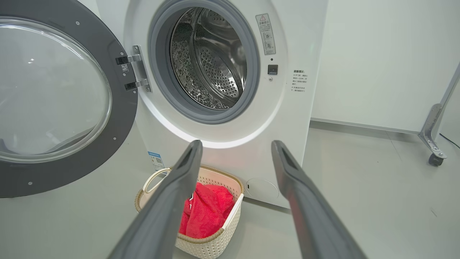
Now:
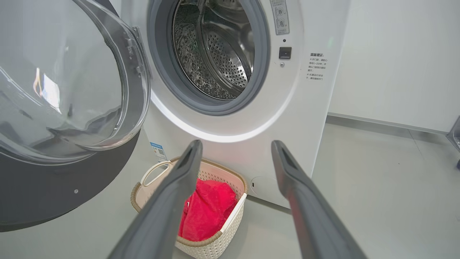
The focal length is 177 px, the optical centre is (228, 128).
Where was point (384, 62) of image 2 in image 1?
[359, 72]
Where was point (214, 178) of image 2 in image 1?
[212, 183]
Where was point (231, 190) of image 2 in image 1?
[228, 192]
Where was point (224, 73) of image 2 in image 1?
[216, 84]
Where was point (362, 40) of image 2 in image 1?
[339, 53]
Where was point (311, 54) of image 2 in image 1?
[294, 70]
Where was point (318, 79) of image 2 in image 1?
[301, 91]
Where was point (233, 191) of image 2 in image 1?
[230, 193]
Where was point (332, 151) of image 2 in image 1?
[318, 153]
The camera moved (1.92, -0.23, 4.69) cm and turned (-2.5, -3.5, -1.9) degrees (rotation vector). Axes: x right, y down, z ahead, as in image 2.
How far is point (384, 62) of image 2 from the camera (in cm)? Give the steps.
In image 1: (359, 72)
Lens distortion: too large to triangulate
Estimated depth ≈ 68.9 cm
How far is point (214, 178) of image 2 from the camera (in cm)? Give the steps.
In image 1: (212, 183)
Lens distortion: small
Corrected for the turn = (212, 183) rotated by (2.5, 3.5, 1.9) degrees = (221, 174)
Shift in x = 221 - 214 = 7 px, too small to triangulate
Estimated depth ≈ 55.5 cm
